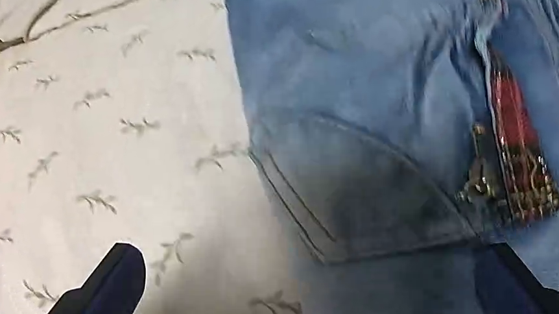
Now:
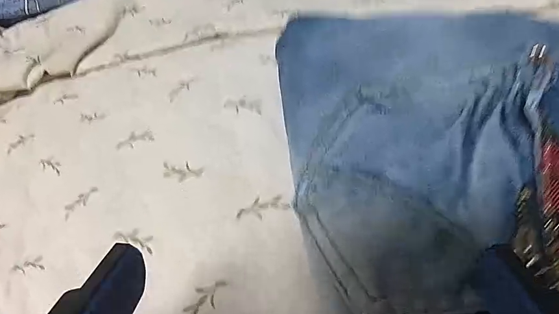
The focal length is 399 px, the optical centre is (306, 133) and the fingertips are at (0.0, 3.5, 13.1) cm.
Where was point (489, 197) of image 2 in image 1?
[443, 131]
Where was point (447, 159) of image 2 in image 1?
[400, 96]
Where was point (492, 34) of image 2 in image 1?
out of view
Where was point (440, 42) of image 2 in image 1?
out of view
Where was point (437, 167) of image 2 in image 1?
[390, 104]
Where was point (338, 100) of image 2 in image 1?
[289, 44]
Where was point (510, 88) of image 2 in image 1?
[459, 25]
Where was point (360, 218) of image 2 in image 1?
[317, 160]
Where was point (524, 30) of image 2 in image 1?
out of view
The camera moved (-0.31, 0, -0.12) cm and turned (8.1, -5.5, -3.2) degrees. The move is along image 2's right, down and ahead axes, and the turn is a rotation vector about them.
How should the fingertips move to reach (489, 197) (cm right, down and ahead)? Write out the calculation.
Same point in image 1: (443, 131)
Lens distortion: too large to triangulate
Depth ≈ 13.0 cm
Right of the camera ≈ 6.5 cm
Down from the camera ≈ 2.3 cm
Offset = (right, down, depth) − fingertips = (6.5, 2.3, 13.0) − (0.0, 3.5, 13.1) = (6.5, -1.2, -0.1) cm
Between the fingers? no
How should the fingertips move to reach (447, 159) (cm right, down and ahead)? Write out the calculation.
Same point in image 1: (400, 96)
Lens distortion: small
Corrected for the turn = (400, 96) rotated by (-8.1, 5.5, 3.2) degrees = (442, 159)
Shift in x = 442 − 447 = -5 px, too small to triangulate
Depth ≈ 14.7 cm
Right of the camera ≈ 5.4 cm
Down from the camera ≈ 1.0 cm
Offset = (right, down, depth) − fingertips = (5.4, 1.0, 14.7) − (0.0, 3.5, 13.1) = (5.4, -2.5, 1.6) cm
Between the fingers? no
